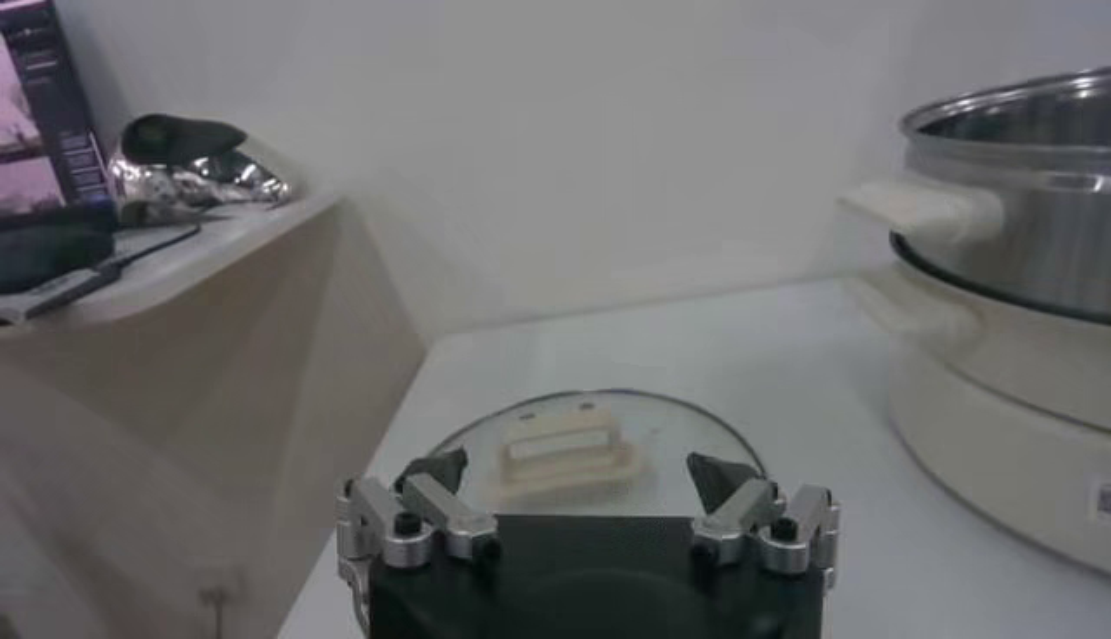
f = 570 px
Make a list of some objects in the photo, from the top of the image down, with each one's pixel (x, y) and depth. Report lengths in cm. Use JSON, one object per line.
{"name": "white electric steamer pot", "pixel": [999, 216], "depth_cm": 26.4}
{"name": "glass pot lid", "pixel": [610, 452], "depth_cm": 39.6}

